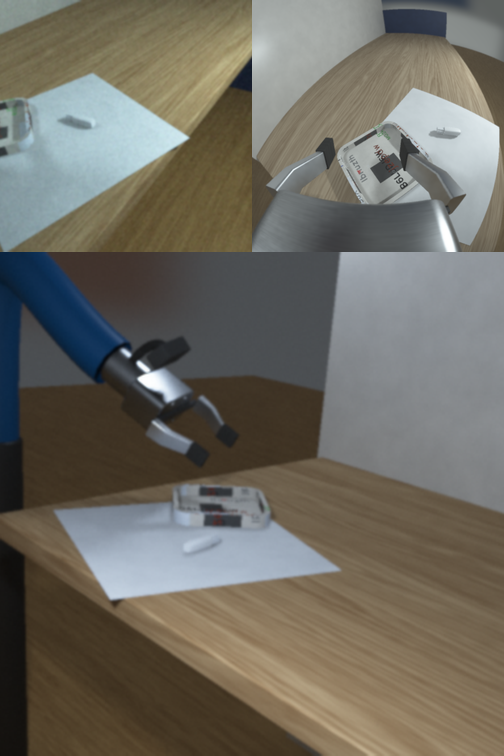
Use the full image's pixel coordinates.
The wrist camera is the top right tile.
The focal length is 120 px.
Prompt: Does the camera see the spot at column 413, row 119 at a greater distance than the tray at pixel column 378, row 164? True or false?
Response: true

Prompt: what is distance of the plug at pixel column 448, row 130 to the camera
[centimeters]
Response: ~22.1 centimeters

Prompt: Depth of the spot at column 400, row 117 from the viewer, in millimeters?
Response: ~278 millimeters

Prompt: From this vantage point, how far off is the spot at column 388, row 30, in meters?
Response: ~1.077 meters

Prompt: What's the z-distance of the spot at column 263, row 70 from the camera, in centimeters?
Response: ~22.9 centimeters

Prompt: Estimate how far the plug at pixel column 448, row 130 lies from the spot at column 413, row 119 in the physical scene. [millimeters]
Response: ~85 millimeters

